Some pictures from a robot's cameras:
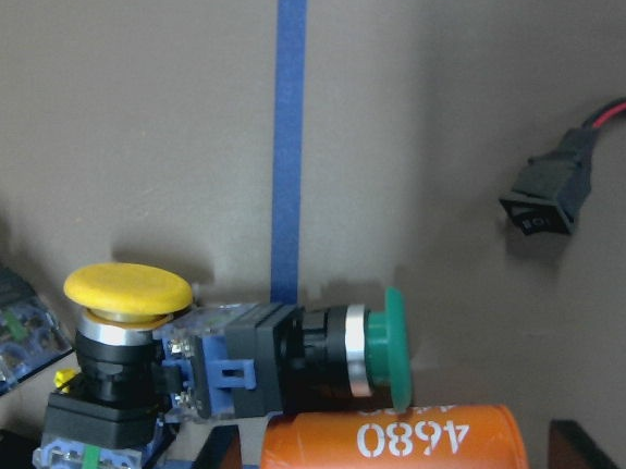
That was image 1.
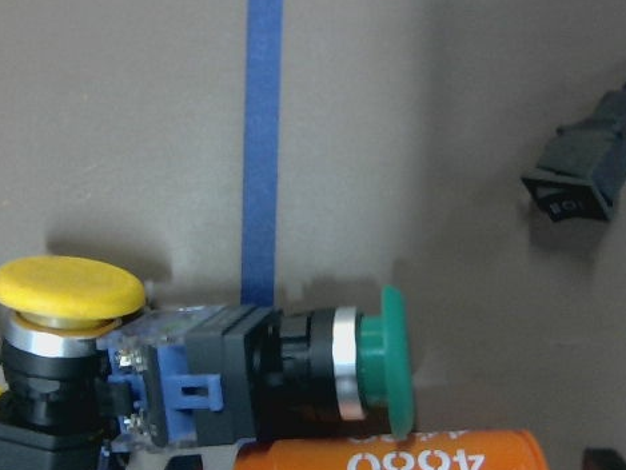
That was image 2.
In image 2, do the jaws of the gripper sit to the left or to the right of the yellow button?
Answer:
right
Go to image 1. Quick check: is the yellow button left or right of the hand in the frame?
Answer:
left
